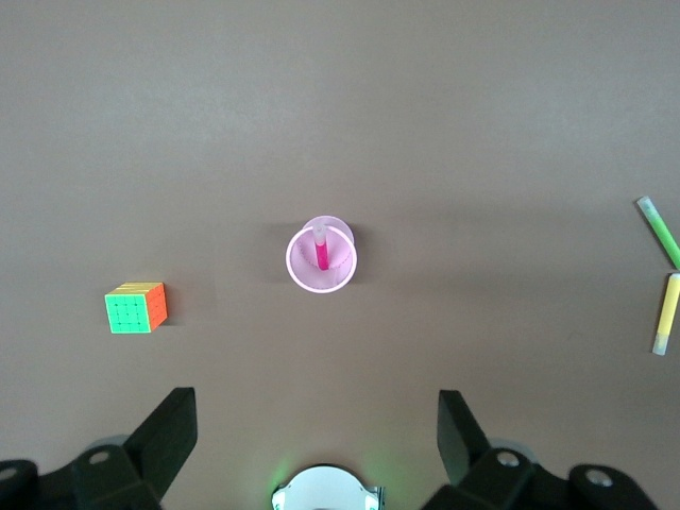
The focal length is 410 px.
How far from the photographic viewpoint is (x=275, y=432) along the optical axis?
702 mm

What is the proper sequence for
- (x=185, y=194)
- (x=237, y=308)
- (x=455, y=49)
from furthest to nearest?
1. (x=237, y=308)
2. (x=185, y=194)
3. (x=455, y=49)

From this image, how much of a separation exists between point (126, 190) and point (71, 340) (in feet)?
0.89

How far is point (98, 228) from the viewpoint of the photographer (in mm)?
620

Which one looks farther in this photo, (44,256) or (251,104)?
(44,256)

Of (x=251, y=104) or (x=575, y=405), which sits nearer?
(x=251, y=104)

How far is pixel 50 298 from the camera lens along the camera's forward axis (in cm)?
64.8

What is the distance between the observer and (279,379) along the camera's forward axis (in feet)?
2.22

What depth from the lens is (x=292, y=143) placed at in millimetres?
584

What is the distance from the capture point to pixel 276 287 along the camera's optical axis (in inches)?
25.09

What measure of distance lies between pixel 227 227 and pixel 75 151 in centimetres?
24.3

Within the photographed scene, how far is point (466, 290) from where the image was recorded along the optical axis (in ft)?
2.07

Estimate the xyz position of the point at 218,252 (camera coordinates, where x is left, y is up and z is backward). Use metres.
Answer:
(0.189, 0.011, -0.626)

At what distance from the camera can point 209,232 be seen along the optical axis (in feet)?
2.03

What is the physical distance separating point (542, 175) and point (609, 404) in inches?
15.79

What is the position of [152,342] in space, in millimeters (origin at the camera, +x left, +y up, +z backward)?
(309, -135, -665)

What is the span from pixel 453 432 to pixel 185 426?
9.0 cm
